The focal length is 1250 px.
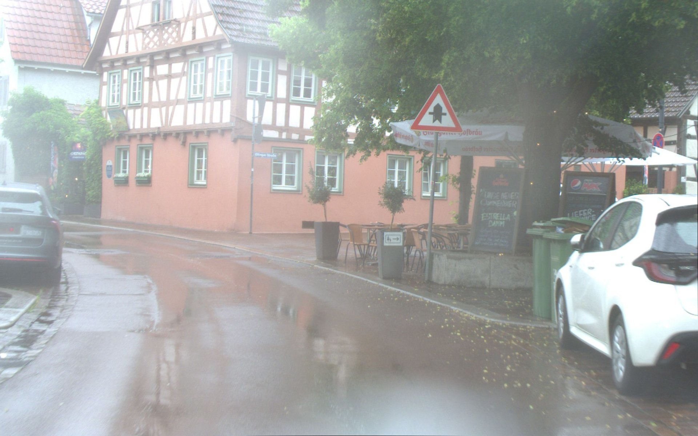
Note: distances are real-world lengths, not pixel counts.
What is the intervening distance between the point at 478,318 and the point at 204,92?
24.5 m

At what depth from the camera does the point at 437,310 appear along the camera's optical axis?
1557 cm

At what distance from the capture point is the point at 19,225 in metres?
17.3

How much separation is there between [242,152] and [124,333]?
77.2 ft

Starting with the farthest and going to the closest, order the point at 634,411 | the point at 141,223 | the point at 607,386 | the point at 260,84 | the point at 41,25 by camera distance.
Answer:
the point at 41,25 > the point at 141,223 > the point at 260,84 > the point at 607,386 > the point at 634,411

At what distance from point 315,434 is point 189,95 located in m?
31.0

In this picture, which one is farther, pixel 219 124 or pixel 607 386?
pixel 219 124

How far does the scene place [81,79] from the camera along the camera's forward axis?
164 feet

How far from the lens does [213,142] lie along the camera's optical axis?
122 feet

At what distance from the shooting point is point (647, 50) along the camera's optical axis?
654 inches

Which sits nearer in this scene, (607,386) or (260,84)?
(607,386)

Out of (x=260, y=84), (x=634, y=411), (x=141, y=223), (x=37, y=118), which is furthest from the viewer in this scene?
(x=37, y=118)

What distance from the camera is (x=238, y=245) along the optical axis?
1155 inches

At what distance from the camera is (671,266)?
346 inches

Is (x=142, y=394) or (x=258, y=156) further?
(x=258, y=156)

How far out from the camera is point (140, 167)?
136ft

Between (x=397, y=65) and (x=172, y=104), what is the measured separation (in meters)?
14.6

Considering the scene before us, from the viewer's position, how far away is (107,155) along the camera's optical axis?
43.1 m

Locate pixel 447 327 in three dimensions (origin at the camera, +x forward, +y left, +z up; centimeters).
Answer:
(1352, -110, -122)

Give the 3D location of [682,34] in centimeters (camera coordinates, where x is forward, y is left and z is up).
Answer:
(1512, -408, 216)

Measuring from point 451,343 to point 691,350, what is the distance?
3.76 m

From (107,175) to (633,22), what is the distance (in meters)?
30.8

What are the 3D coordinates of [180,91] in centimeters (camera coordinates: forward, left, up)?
(3857, 513, 378)
